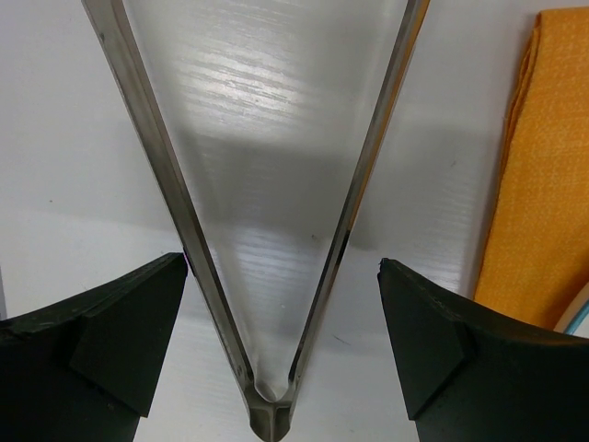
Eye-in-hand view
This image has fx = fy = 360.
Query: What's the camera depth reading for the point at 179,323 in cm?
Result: 18.5 cm
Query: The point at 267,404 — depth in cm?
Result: 20.0 cm
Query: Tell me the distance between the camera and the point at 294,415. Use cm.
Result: 20.3 cm
